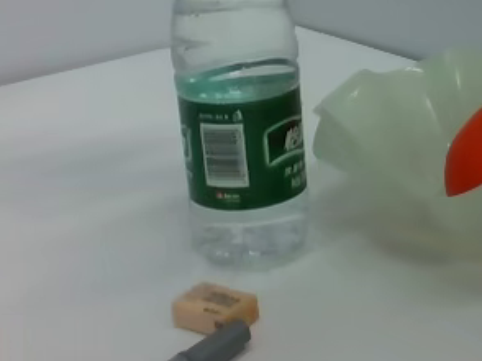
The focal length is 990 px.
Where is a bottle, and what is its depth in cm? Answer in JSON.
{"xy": [236, 74], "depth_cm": 46.1}
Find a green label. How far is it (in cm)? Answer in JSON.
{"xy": [245, 148], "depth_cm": 46.8}
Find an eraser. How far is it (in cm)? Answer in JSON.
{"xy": [207, 306], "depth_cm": 43.1}
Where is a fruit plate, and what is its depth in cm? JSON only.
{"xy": [386, 132], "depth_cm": 56.4}
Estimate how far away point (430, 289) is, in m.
0.452
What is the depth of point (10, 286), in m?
0.495
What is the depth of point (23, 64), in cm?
87.4
